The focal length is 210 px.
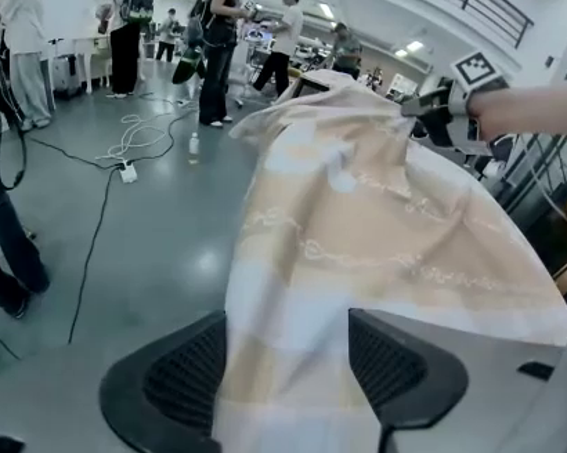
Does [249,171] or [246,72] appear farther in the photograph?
[246,72]

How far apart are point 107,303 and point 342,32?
4309mm

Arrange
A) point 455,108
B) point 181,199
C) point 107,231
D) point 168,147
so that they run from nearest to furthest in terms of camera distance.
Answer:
point 455,108, point 107,231, point 181,199, point 168,147

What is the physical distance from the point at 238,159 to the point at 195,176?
0.424 m

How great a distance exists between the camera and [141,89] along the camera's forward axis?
2.310 metres

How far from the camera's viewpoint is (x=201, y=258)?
96.8 centimetres

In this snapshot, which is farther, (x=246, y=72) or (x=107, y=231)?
(x=246, y=72)

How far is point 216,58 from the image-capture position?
4.774 ft

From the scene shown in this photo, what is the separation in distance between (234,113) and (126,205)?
1848 millimetres

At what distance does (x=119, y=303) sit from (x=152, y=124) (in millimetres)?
1720

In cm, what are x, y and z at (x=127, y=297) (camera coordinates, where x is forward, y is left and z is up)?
(73.8, 64.4, -30.5)

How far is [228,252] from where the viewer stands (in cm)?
104.3

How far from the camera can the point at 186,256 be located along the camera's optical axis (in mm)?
954

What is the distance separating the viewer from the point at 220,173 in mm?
1454

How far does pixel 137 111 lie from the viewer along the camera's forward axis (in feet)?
5.912

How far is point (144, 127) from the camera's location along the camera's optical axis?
1.610 meters

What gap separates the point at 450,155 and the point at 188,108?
2.651 metres

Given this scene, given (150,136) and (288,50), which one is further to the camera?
(288,50)

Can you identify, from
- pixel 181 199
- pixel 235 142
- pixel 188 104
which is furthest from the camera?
pixel 188 104

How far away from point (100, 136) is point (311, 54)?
392.8 cm

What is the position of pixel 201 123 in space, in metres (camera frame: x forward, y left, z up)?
(1.929, 0.861, 1.059)

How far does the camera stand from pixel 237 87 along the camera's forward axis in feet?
8.083

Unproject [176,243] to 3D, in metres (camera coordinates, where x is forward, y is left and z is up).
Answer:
(0.982, 0.536, -0.092)
